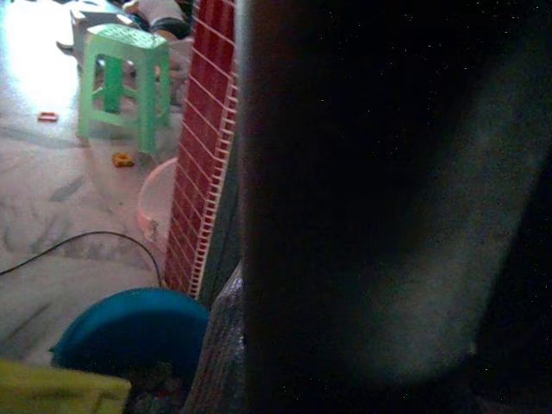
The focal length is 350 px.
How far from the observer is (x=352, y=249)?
0.175ft

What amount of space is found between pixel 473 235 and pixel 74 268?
1.086 metres

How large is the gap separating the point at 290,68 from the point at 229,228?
2.100ft

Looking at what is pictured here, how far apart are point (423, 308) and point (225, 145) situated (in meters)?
0.568

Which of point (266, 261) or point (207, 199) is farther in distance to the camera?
point (207, 199)

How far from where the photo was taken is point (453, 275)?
54 millimetres

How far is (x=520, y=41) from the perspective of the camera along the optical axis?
0.043 metres

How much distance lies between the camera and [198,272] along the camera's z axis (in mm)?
774

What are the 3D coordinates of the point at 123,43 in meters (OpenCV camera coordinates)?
(-0.562, -0.581, 1.283)

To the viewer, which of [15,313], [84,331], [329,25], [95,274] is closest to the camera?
[329,25]

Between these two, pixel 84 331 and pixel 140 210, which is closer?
pixel 84 331

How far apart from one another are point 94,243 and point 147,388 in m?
0.484

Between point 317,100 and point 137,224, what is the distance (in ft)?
3.937

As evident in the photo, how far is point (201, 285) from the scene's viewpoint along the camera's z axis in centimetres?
77.9

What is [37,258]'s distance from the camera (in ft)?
3.100

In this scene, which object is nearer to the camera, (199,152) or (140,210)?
(199,152)

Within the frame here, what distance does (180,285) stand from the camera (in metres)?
0.880

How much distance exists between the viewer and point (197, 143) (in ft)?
2.216

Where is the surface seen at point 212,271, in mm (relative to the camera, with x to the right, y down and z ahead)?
(-137, 147, 746)

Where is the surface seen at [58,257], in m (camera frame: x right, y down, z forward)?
(-0.605, 0.153, 0.965)

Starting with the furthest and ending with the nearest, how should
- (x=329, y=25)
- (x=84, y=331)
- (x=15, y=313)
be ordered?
(x=15, y=313), (x=84, y=331), (x=329, y=25)

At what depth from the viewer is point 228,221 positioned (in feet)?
2.200

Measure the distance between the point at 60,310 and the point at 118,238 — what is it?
276 mm
